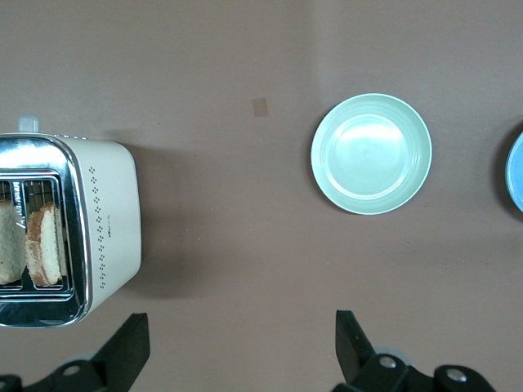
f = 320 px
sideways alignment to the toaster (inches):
9 to the left
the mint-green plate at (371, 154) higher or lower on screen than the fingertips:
higher
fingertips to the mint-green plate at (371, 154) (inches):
17
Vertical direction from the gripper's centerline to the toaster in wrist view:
up
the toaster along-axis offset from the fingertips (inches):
9
